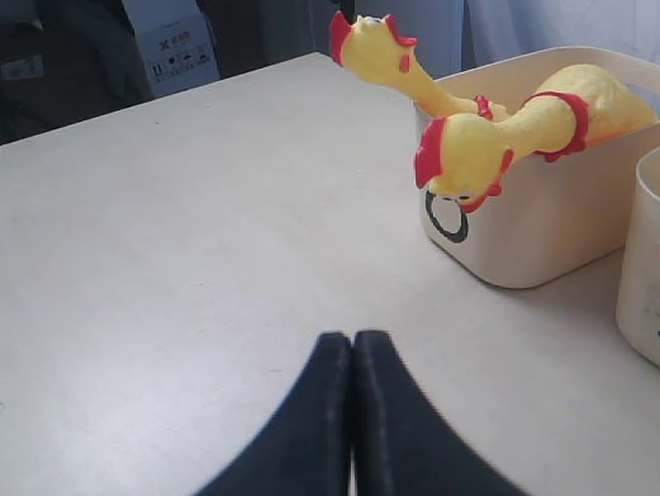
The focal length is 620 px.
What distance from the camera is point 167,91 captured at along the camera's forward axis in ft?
5.84

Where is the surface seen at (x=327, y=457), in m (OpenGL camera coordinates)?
(0.000, -0.025, -0.077)

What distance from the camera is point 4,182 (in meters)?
0.80

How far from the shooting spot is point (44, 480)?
442mm

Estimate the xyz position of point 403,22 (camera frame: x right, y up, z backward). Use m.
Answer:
(0.173, 0.532, -1.442)

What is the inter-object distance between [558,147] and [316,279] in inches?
10.02

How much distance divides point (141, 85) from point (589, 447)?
163.3 cm

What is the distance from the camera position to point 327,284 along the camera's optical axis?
584mm

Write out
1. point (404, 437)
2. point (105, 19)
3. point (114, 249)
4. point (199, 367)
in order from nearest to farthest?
point (404, 437) → point (199, 367) → point (114, 249) → point (105, 19)

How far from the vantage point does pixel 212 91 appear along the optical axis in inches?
39.25

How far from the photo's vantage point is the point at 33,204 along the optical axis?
0.74 meters

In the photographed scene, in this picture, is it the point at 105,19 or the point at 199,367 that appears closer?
the point at 199,367

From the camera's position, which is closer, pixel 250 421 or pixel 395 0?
pixel 250 421

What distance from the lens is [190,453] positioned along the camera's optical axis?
0.45 meters

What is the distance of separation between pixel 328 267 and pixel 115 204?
0.28 m

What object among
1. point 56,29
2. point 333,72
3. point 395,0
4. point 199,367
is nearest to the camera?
point 199,367

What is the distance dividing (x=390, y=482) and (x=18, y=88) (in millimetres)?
2065

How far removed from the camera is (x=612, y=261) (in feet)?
1.90

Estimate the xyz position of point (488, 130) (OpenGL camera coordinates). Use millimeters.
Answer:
(94, 70, -365)

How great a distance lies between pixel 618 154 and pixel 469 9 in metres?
0.85

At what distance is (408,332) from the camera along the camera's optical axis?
20.71 inches

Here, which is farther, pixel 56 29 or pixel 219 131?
pixel 56 29

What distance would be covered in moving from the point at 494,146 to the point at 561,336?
21.4cm
